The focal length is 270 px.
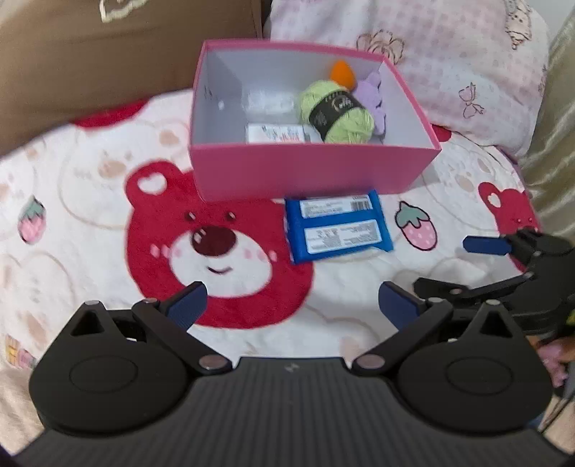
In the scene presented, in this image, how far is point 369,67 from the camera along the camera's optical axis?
37.5 cm

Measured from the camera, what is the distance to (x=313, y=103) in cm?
35.3

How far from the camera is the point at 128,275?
0.878 ft

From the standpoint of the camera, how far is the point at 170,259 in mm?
286

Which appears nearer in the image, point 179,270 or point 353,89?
point 179,270

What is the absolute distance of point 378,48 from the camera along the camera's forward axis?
37.2 centimetres

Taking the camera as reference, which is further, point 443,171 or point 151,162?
point 443,171

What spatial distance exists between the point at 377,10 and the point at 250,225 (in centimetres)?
40.9

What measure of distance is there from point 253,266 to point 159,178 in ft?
0.573

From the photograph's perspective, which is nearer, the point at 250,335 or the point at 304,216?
the point at 250,335

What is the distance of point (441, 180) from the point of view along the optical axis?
40.7 cm

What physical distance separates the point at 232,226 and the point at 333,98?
219 mm

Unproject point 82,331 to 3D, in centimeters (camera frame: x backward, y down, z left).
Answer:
(-6.9, 3.7, 7.4)

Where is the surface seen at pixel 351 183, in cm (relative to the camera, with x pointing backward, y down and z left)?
(-33.0, -5.5, -7.7)

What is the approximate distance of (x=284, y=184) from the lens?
0.311 metres

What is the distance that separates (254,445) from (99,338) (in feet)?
0.184

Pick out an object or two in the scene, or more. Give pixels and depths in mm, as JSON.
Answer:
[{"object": "pink box", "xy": [309, 172], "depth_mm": 297}, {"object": "green yarn ball", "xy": [336, 111], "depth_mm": 334}, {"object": "pink patterned pillow", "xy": [449, 61], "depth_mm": 373}, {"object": "brown pillow", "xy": [108, 47], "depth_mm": 283}, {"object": "blue snack packet", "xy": [338, 226], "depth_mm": 325}, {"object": "white packet", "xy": [279, 133], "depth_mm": 358}]

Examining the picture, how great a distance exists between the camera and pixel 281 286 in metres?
0.296
